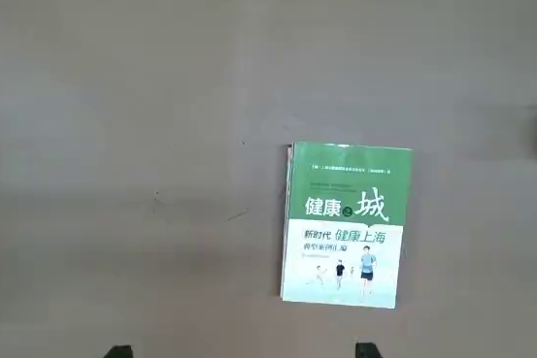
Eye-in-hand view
Question: Width of the green-and-white cover please.
Answer: 174 mm

Question: Find the depth of the green-and-white cover.
Answer: 550 mm

